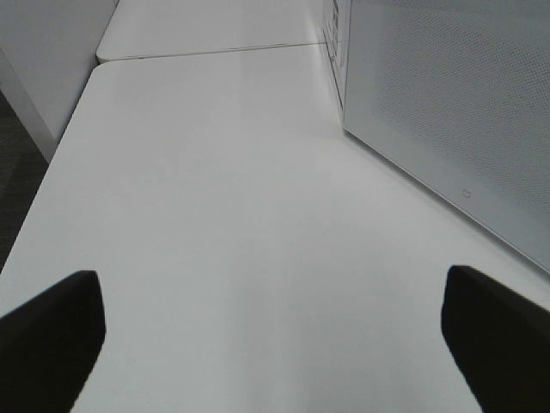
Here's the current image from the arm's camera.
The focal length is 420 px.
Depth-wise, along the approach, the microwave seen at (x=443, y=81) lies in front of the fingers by 10.5 inches.
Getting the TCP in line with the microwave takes 5.8 inches right and 1.1 inches up.
